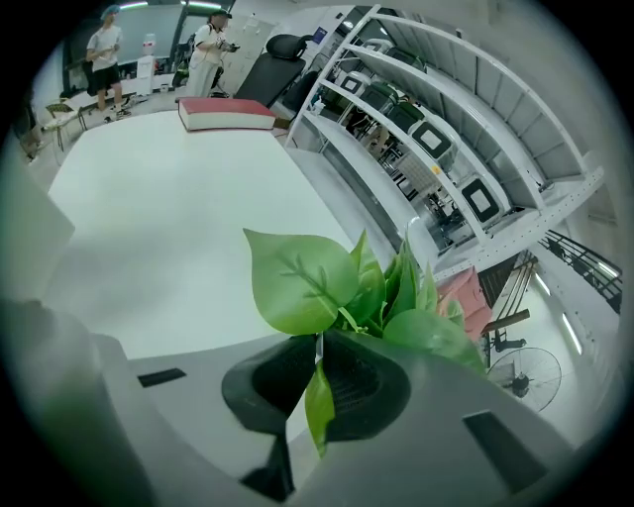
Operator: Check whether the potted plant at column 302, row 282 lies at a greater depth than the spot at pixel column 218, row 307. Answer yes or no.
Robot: No
